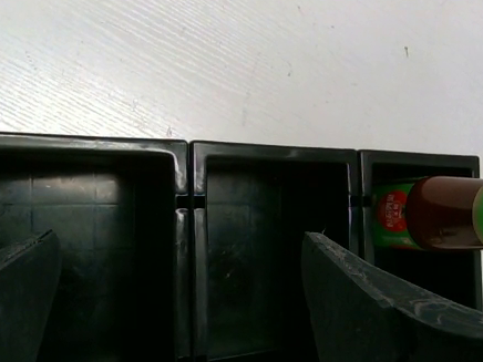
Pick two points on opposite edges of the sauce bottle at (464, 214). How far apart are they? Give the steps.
Actual size: about 4.4 cm
Edge pixels: (464, 178), (464, 249)
Size in the image = 249 - 178 = 71 px
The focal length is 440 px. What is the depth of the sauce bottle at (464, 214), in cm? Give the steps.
Depth = focal length * actual size / size in the image = 440 * 4.4 / 71 = 27.3 cm
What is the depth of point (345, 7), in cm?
38.9
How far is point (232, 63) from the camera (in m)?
0.34
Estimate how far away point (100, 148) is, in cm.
22.2
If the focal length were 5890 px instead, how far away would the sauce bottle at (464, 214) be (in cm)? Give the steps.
Depth = focal length * actual size / size in the image = 5890 * 4.4 / 71 = 365.0 cm
